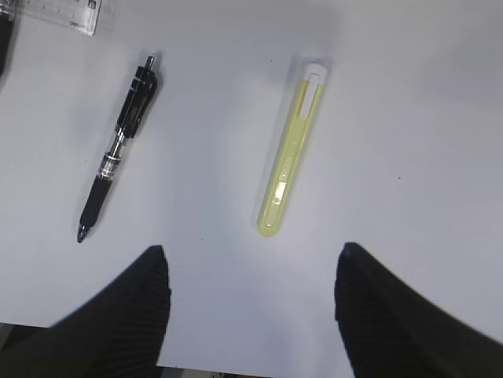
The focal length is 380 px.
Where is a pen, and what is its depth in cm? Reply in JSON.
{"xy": [144, 87], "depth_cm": 26.3}
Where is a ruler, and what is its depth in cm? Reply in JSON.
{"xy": [77, 15], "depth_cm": 25.6}
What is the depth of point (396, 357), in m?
0.075
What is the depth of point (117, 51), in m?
0.267
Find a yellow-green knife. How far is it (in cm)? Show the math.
Pixel: (302, 114)
Edges: (264, 235), (319, 64)
Size in the image = sqrt((319 - 264)**2 + (235 - 64)**2) = 180 px
Actual size ~ 12.8 cm
Distance = focal length * actual size / size in the image = 380 * 12.8 / 180 = 27.0 cm
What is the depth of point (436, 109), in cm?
26.9
